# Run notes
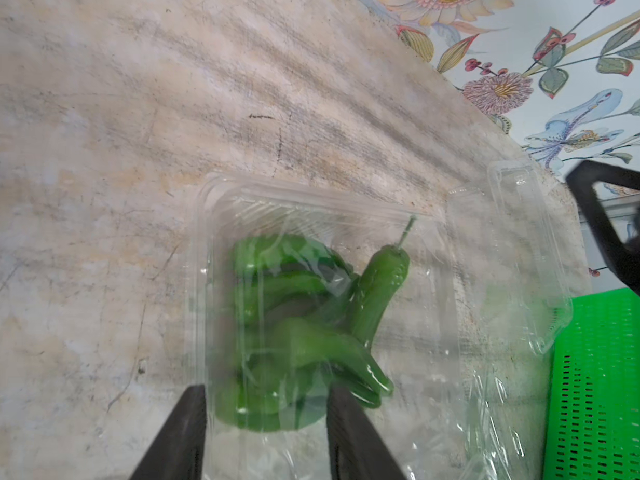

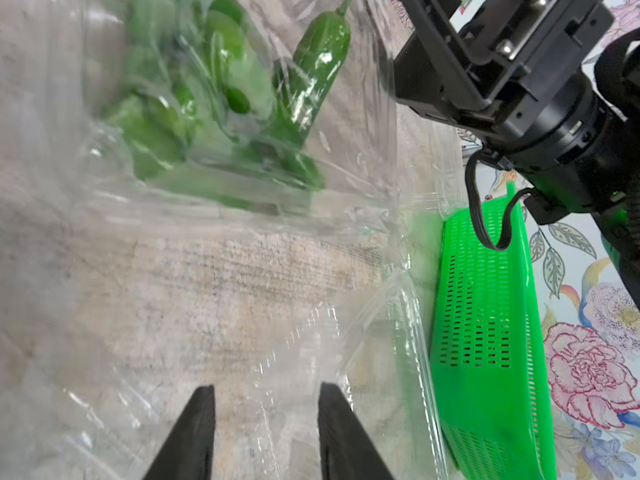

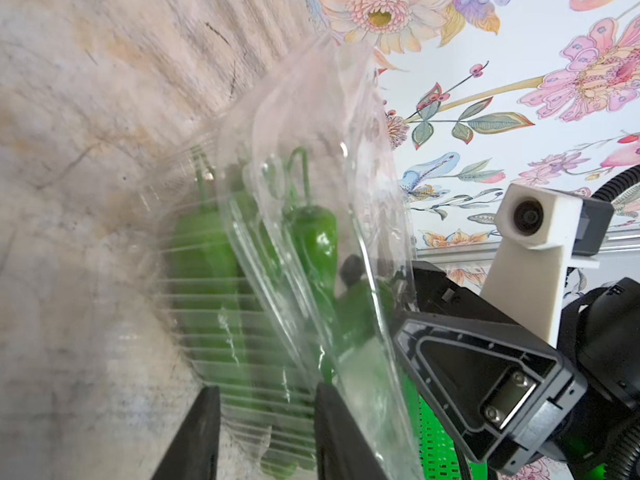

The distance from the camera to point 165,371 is 12 cm.
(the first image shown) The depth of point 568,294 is 60 cm.
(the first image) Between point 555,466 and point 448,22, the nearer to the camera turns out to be point 448,22.
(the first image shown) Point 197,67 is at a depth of 21 cm.
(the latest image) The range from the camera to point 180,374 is 12 cm.
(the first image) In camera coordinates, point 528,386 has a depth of 46 cm.
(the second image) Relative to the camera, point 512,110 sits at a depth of 17 cm.
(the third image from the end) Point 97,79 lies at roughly 16 cm from the camera.
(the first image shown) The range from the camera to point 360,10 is 35 cm.
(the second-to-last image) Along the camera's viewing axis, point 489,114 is 17 cm out.
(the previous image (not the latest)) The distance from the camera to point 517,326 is 39 cm.
